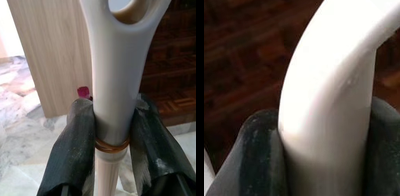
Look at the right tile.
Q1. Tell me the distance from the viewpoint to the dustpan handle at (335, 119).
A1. 6.5 cm

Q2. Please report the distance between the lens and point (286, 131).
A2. 7.0 cm

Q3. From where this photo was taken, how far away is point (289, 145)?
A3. 7.1 cm

